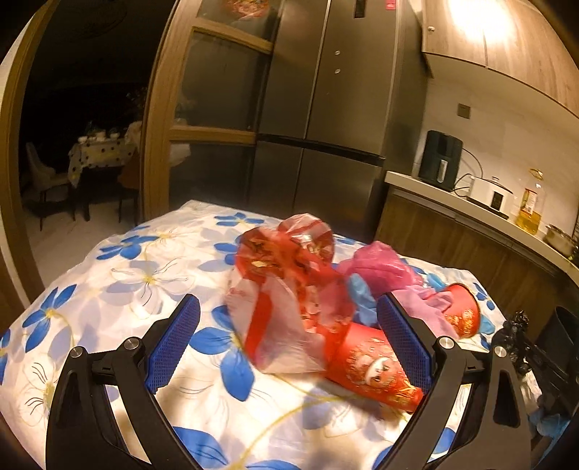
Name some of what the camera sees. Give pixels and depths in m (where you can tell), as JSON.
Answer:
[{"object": "red cup", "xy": [373, 361], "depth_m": 0.134}, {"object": "clear red-printed bag", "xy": [285, 299]}]

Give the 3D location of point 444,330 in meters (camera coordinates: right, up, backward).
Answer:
(0.147, -0.088, -0.158)

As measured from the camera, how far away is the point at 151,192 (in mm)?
889

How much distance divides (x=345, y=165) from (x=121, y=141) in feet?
6.358

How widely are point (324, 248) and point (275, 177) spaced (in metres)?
0.882

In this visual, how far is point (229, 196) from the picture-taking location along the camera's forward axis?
131.6 cm

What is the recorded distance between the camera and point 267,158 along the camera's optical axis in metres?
1.118

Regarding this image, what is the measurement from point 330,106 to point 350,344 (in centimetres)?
92.5

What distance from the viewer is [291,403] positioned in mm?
134

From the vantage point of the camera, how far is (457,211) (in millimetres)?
684

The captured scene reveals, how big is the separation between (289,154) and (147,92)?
29.78 inches

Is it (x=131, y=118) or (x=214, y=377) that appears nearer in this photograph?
(x=214, y=377)

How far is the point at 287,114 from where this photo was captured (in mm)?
970

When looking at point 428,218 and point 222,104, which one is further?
point 222,104

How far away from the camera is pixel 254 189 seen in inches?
48.26

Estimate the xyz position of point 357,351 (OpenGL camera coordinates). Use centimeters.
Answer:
(5.1, -8.3, -14.2)

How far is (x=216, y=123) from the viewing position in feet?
3.449
